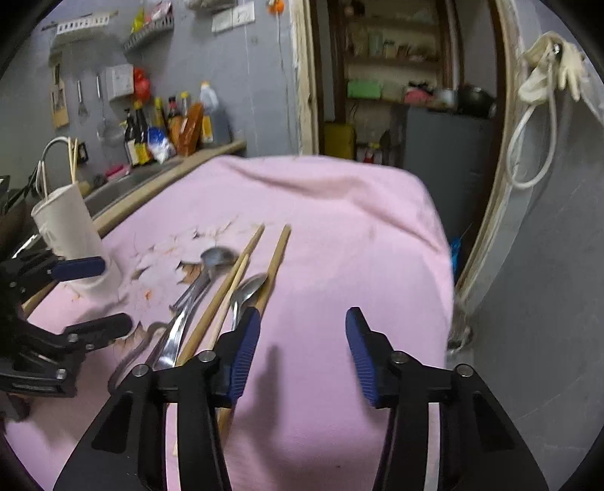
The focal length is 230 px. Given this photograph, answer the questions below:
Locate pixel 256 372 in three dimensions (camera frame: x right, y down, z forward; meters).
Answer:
(-0.028, 0.079, 0.137)

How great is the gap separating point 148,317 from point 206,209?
196mm

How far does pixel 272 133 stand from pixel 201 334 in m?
0.743

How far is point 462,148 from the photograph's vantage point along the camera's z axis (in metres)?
0.814

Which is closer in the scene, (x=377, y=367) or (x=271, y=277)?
(x=377, y=367)

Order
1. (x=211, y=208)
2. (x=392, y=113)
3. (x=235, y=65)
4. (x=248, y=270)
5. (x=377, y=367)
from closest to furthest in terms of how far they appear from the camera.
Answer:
1. (x=377, y=367)
2. (x=248, y=270)
3. (x=211, y=208)
4. (x=235, y=65)
5. (x=392, y=113)

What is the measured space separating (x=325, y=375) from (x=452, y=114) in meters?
1.146

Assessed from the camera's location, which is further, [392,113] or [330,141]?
[330,141]

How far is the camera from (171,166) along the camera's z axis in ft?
2.005

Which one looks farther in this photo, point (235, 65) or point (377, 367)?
point (235, 65)

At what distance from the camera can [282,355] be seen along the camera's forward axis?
0.146 meters

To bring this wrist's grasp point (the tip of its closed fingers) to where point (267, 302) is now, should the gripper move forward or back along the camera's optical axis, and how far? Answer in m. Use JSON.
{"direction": "forward", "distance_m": 0.058}

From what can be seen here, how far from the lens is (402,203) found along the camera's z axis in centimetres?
24.7

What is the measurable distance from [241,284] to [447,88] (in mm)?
1965

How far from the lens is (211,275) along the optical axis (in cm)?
21.7

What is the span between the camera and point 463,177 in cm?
89.4

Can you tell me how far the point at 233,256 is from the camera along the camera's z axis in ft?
0.773

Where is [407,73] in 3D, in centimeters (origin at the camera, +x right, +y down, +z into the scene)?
(87.2, -144.1, 130.3)

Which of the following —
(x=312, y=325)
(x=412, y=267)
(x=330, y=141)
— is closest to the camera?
(x=312, y=325)

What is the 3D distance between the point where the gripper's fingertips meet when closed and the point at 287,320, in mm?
46

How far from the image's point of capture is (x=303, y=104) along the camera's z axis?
2.120 feet

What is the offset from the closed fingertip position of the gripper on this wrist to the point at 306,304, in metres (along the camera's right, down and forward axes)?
(0.004, 0.005, 0.052)

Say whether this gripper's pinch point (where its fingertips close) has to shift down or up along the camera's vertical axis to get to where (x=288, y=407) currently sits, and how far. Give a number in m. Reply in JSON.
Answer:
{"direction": "down", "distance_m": 0.056}

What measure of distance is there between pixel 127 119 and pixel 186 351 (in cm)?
98.6

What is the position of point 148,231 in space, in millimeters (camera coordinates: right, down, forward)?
(-230, -32, 300)

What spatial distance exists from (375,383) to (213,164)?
539 mm

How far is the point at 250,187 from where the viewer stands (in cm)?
36.5
